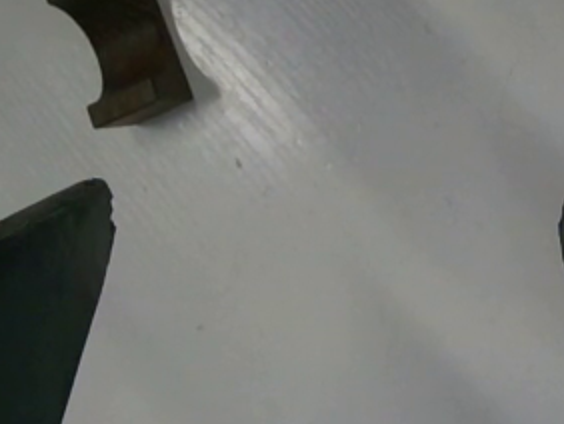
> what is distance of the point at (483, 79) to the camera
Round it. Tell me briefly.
The z-distance from the camera to the point at (483, 79) is 0.28m.
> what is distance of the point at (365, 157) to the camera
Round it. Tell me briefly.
The z-distance from the camera to the point at (365, 157) is 0.30m.
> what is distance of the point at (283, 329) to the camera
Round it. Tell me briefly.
The z-distance from the camera to the point at (283, 329) is 0.32m.
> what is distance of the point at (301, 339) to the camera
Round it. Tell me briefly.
The z-distance from the camera to the point at (301, 339) is 0.32m.
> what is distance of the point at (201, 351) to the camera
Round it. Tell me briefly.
The z-distance from the camera to the point at (201, 351) is 0.33m.
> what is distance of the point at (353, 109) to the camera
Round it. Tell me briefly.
The z-distance from the camera to the point at (353, 109) is 0.29m.
